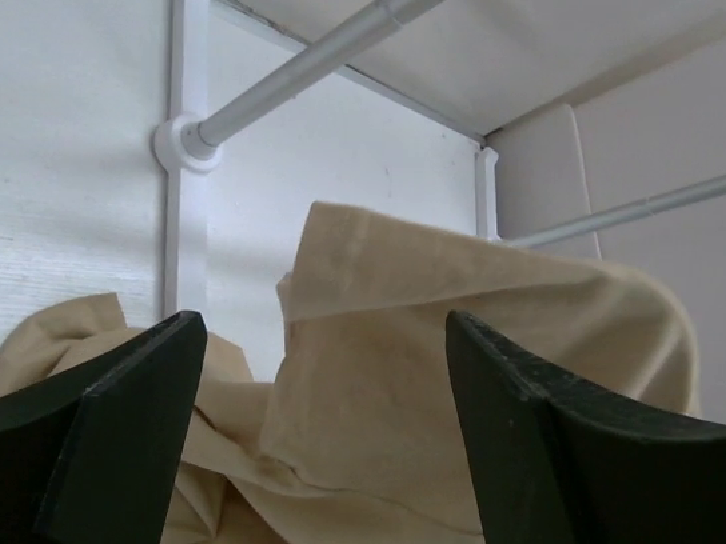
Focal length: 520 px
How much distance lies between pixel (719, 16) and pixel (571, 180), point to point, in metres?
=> 0.285
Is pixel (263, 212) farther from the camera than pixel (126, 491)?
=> Yes.
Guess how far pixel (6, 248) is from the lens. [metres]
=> 0.360
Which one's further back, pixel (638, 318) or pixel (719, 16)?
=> pixel (719, 16)
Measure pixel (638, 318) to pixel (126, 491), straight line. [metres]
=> 0.158
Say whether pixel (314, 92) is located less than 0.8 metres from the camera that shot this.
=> Yes.
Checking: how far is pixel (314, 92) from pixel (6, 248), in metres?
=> 0.391
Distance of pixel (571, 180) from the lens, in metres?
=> 0.861
